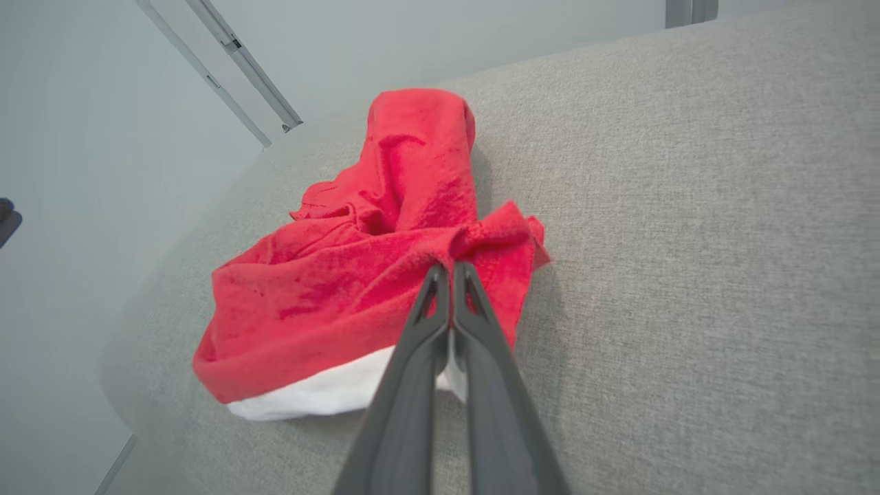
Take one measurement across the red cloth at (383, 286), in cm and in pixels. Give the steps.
Physical size ≈ 15.8 cm
Edges: (260, 419), (475, 189)
Size in the image = √((475 − 260)² + (419 − 189)²) = 315 px
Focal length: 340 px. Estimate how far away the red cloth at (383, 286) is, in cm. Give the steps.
Distance = focal length × physical size ÷ size in the image = 340 × 15.8 ÷ 315 = 17.1 cm
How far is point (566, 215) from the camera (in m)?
0.195
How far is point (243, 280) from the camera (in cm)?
18.2
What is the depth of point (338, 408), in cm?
14.4
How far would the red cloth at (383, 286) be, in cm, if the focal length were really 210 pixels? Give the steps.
Distance = focal length × physical size ÷ size in the image = 210 × 15.8 ÷ 315 = 10.5 cm
